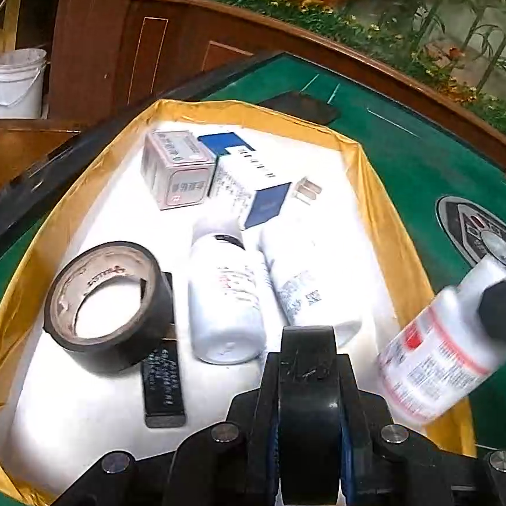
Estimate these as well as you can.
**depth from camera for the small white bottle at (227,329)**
0.141 m

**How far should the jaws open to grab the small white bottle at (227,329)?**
0.031 m

